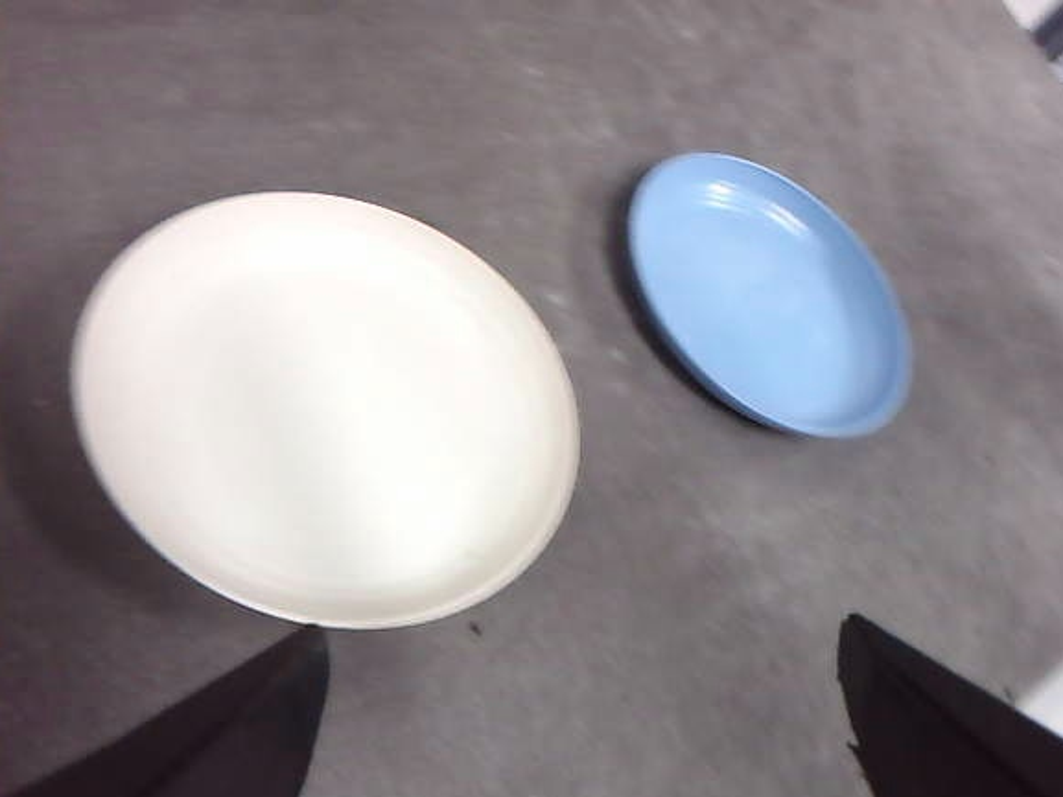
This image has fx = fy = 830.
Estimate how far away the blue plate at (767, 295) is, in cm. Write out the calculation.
Real size ≈ 20.7 cm
Opposite edges: (657, 167), (880, 427)
Apparent size = √((880 - 657)² + (427 - 167)²) = 343 px
Depth = focal length × real size / apparent size = 830 × 20.7 / 343 = 50.1 cm
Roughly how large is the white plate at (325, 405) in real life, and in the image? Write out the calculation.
Real size ≈ 20.6 cm
Opposite edges: (80, 329), (570, 492)
Apparent size = √((570 - 80)² + (492 - 329)²) = 516 px
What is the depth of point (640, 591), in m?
0.403
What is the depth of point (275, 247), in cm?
38.2
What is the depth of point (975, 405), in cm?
59.3
